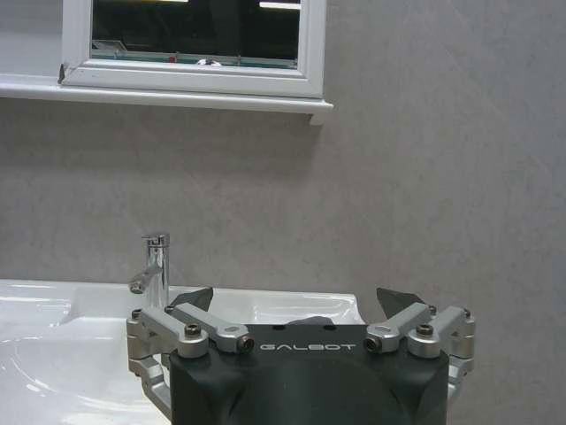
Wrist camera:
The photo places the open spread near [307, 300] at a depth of 63.6cm.
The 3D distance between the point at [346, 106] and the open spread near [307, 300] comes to 42.1cm.
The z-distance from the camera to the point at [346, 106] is 66.1cm.
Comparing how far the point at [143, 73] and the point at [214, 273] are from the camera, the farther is the point at [214, 273].
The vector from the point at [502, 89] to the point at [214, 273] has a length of 74.7cm.
